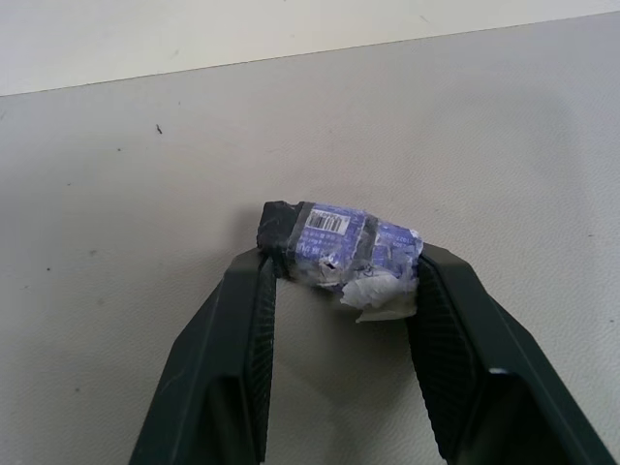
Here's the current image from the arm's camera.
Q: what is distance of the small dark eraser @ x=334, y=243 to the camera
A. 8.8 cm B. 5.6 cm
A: A.
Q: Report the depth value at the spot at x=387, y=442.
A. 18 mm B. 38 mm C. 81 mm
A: C.
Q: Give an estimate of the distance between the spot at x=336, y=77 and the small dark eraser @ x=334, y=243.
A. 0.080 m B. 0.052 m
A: A.
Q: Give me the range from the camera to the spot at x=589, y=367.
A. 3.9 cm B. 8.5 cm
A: B.
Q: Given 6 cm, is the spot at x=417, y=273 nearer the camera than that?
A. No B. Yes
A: A.
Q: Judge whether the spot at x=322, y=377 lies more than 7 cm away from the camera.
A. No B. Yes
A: B.
